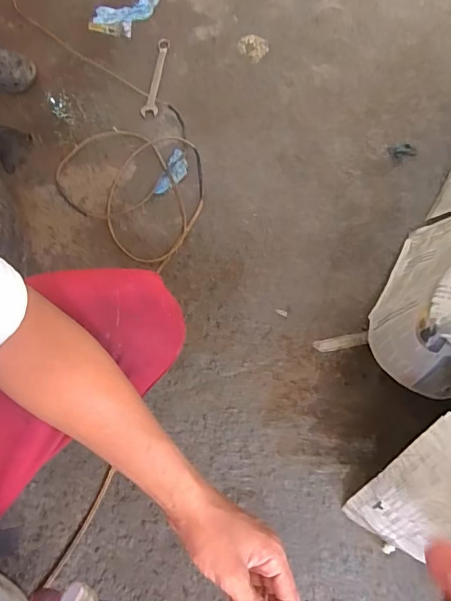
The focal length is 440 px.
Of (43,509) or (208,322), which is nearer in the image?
(43,509)

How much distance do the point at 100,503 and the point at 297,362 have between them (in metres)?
0.437

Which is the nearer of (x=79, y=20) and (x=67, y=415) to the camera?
(x=67, y=415)

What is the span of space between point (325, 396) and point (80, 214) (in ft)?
2.084

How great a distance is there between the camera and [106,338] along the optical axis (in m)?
0.457

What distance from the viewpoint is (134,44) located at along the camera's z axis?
1177 millimetres

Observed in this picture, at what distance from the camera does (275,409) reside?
2.738 feet

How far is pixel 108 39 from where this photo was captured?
1201 millimetres

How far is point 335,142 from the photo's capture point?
109.6 centimetres

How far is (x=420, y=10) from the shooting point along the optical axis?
132.6 cm

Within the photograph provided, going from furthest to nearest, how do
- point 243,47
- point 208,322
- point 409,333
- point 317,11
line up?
point 317,11 > point 243,47 > point 208,322 > point 409,333

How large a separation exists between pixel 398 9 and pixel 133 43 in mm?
774

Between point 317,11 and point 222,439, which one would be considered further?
point 317,11

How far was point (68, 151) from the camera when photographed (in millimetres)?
1010

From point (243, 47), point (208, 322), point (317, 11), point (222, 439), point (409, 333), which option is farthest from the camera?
point (317, 11)

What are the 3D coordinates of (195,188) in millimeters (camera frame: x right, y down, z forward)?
(-72, -259, 1019)

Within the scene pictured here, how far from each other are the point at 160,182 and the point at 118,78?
0.367 meters

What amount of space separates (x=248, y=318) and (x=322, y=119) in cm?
56.6

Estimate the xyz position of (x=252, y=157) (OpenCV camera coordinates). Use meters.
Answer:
(0.061, -0.335, 1.048)

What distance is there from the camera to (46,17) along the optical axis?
4.036ft

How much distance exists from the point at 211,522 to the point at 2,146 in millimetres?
983

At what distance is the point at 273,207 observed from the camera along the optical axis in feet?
3.303

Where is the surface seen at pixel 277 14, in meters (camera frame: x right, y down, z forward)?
(0.150, -0.832, 1.303)
